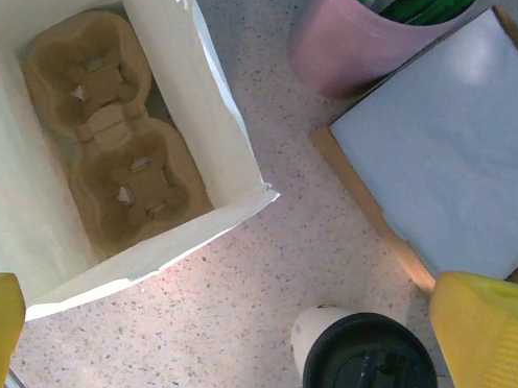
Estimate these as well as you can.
Q: If you faced the camera, which of your ears, left or right, would be nearer to the black lid?
Options: left | right
A: left
Q: Going to the brown pulp cup carrier after the black lid, would the gripper head right or left?
Options: right | left
A: left
Q: If the brown pulp cup carrier and the black lid were slid sideways until both sat on one line of sight from the camera, which would block the view of the other, the black lid or the brown pulp cup carrier?
Options: the black lid | the brown pulp cup carrier
A: the black lid
Q: To drag a selection box from the center of the brown pulp cup carrier to the center of the black lid in top-origin pixel coordinates, would the y displacement be negative or positive?
Options: negative | positive
A: positive
Q: Within the frame, could more equal-width items be lined up side by side to the left of the brown pulp cup carrier than to its right?
Options: yes | no
A: no
Q: Cropping away the upper part of the picture bit by bit, which of the black lid or the brown pulp cup carrier is the last to remain?
Options: the brown pulp cup carrier | the black lid
A: the black lid
